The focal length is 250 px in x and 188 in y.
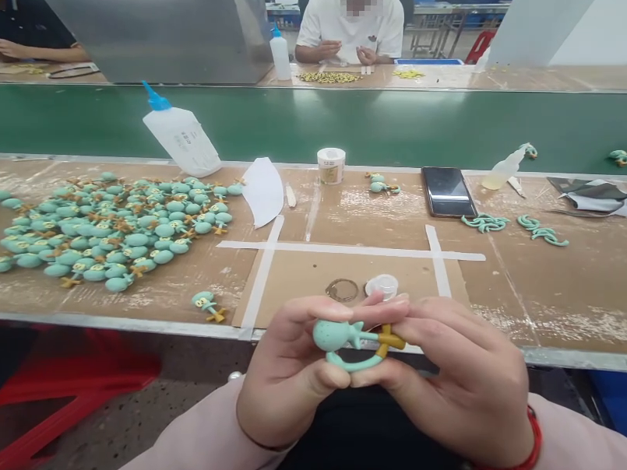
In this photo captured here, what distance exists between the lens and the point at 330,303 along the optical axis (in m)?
0.14

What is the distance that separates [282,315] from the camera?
6.11 inches

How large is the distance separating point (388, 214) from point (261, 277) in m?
0.24

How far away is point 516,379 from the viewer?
4.83 inches

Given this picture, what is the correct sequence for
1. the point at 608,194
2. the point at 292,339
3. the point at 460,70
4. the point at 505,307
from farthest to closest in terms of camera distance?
the point at 460,70, the point at 608,194, the point at 505,307, the point at 292,339

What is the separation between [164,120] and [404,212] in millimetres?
446

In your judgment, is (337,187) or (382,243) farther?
(337,187)

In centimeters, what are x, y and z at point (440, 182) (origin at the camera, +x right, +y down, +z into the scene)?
(24.3, -13.3, 44.9)

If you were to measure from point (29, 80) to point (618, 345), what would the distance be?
1979 mm

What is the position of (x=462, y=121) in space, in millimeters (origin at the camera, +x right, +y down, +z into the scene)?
(1176, -1189, 1786)

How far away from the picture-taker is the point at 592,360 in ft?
0.88

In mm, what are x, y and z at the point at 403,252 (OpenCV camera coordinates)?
(133, 33, 357)

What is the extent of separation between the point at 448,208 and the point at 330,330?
37.2 cm

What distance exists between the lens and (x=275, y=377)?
159 millimetres

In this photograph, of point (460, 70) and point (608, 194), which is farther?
point (460, 70)

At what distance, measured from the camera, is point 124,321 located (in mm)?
336

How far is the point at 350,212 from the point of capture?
1.400 ft

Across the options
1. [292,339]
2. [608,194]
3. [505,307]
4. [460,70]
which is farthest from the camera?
[460,70]

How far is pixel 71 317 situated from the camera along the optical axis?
0.35 m

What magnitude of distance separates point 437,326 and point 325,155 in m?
0.38

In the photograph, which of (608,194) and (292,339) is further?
(608,194)

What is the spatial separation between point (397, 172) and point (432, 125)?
1728 mm

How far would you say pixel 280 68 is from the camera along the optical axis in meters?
0.88
